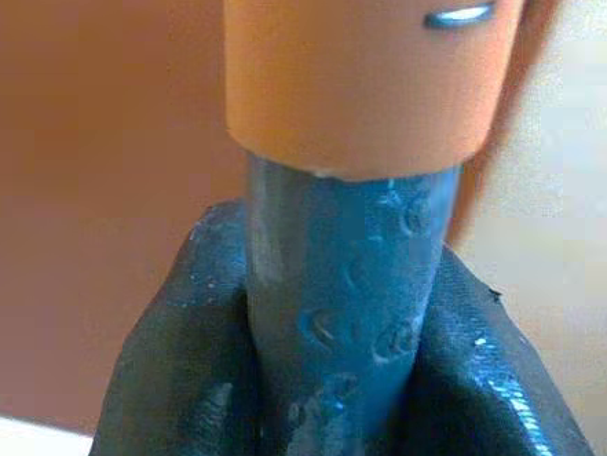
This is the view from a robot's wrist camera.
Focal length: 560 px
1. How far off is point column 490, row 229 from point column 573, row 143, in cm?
It comes to 15.4 centimetres.
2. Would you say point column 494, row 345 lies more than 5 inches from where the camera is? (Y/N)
N
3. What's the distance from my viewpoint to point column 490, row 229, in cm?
Roughly 81.2 centimetres.
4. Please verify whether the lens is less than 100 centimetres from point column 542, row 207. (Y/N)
Y
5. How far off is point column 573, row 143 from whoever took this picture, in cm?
Approximately 74.6 centimetres.
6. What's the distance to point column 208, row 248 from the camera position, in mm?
Maybe 73 millimetres.
